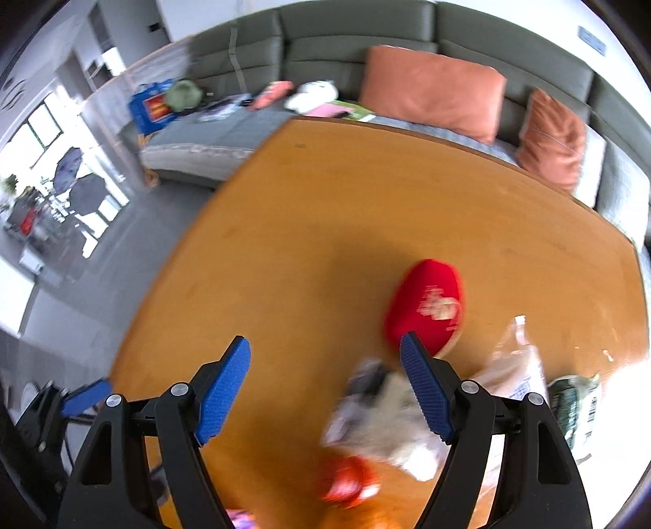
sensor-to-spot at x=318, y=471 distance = 153 mm
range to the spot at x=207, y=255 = 261 mm
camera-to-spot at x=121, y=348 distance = 217 mm
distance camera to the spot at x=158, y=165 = 1110 mm
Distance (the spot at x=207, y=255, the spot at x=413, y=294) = 219 mm
